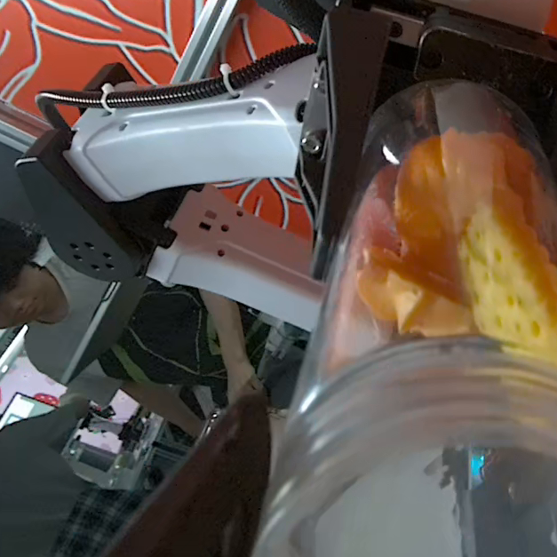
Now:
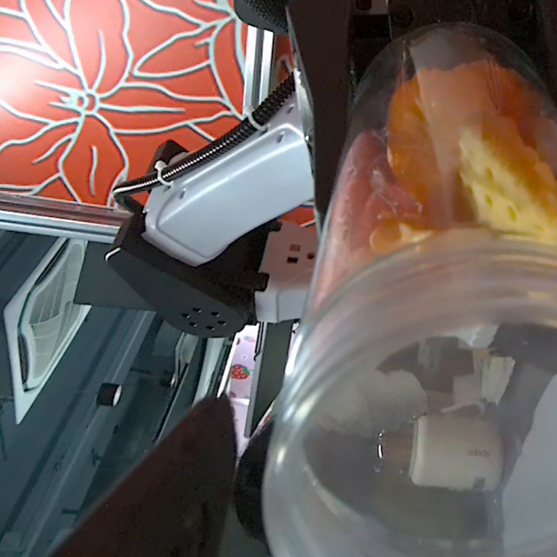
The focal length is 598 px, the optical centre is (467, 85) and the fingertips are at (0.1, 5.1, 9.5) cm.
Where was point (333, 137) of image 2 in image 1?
[349, 163]
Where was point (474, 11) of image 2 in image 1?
[498, 76]
